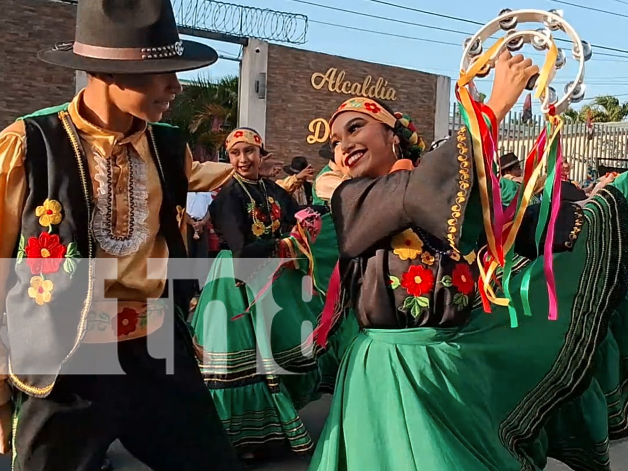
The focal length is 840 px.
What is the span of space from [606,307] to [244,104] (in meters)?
10.7

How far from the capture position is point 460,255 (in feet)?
8.12

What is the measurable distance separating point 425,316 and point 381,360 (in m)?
0.18

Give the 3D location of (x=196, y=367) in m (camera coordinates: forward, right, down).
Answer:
(2.47, -0.35, 0.39)

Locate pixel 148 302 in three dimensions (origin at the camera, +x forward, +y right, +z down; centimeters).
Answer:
(236, -46, 19)

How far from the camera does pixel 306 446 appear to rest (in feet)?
15.1

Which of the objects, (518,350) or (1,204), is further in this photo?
(518,350)

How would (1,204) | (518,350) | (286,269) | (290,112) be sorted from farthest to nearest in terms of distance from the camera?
(290,112) → (286,269) → (518,350) → (1,204)

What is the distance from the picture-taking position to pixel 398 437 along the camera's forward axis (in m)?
2.34

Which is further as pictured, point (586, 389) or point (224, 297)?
point (224, 297)

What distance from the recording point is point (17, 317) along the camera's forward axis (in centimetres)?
216

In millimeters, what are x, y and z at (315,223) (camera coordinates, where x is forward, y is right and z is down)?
(3687, 6, -53)

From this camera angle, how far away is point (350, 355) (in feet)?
8.46

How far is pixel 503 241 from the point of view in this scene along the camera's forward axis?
227cm

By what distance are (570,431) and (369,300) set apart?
3.57 feet

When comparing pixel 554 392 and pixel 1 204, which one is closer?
pixel 1 204

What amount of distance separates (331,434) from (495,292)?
28.5 inches

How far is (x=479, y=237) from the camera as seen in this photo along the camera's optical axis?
246cm

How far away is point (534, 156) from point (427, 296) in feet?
1.65

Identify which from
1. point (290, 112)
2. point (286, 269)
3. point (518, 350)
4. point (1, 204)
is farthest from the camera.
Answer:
point (290, 112)

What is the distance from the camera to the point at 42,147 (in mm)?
2166

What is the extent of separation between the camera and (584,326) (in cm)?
286

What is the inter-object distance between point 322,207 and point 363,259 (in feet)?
5.22
